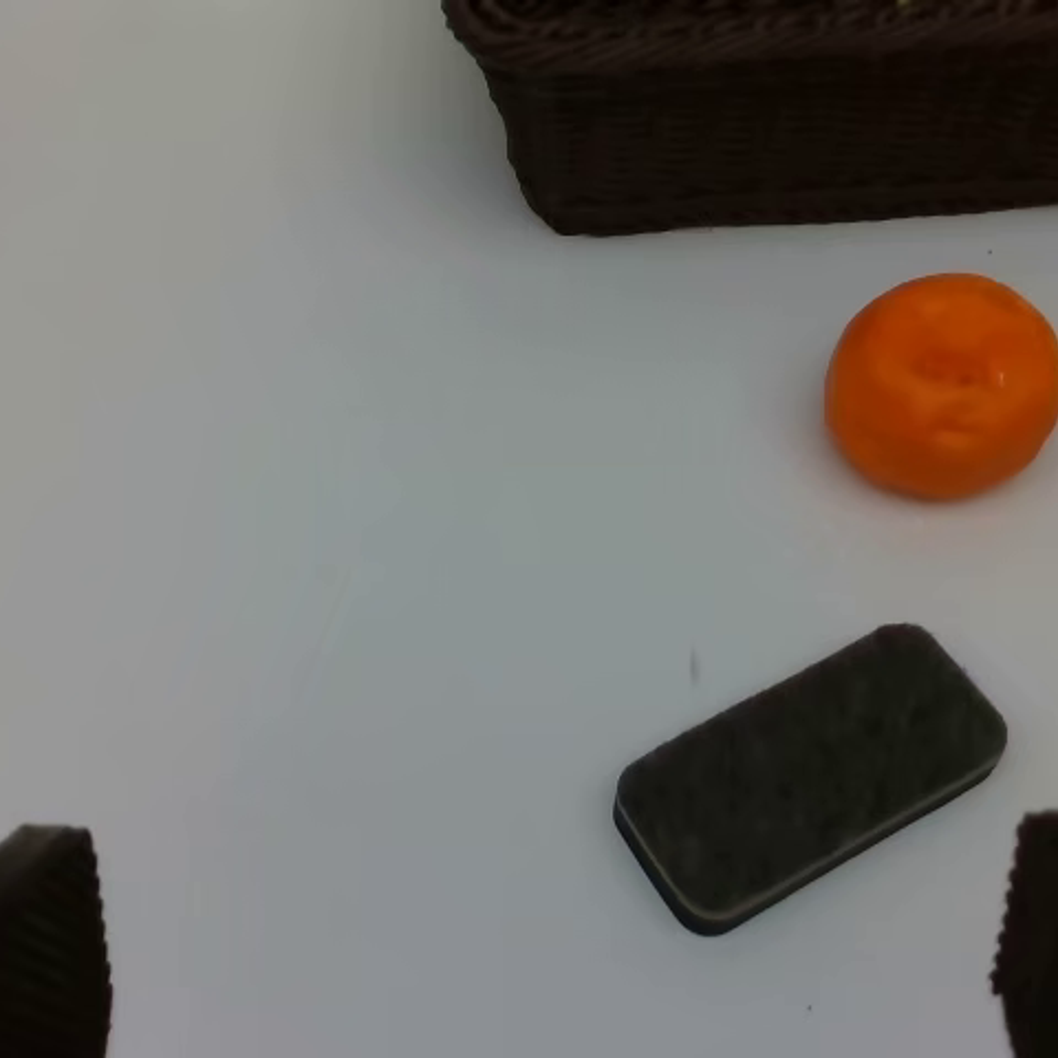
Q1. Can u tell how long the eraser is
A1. 114 mm.

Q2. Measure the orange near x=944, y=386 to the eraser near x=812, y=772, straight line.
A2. 131 mm.

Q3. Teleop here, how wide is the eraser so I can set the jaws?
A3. 52 mm.

